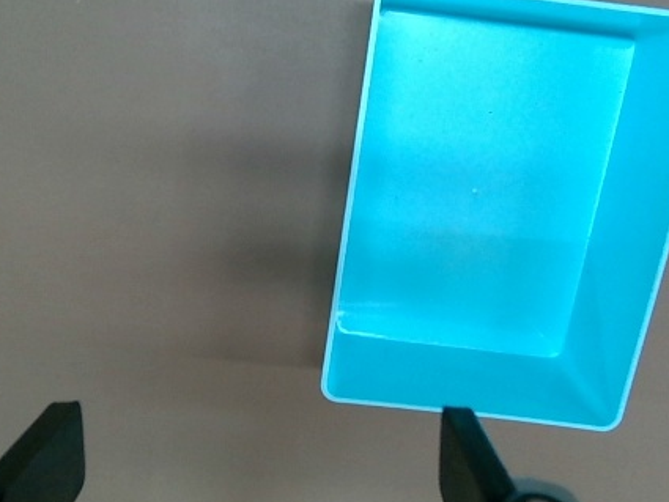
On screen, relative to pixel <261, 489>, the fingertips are higher.
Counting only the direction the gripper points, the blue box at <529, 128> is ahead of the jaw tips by 36.8 cm.
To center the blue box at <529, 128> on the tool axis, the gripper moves 20.5 cm to the right and 8.0 cm up.
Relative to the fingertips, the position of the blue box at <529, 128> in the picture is higher.
